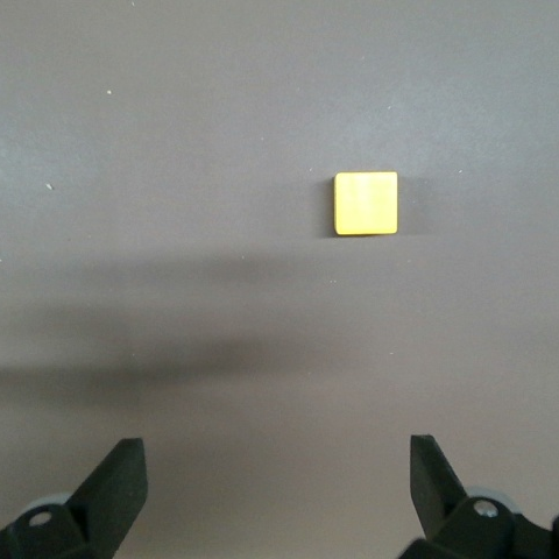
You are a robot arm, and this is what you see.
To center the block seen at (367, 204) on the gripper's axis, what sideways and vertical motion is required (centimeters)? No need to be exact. right 6cm, up 10cm
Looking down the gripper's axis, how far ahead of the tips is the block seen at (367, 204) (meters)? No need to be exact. roughly 0.21m
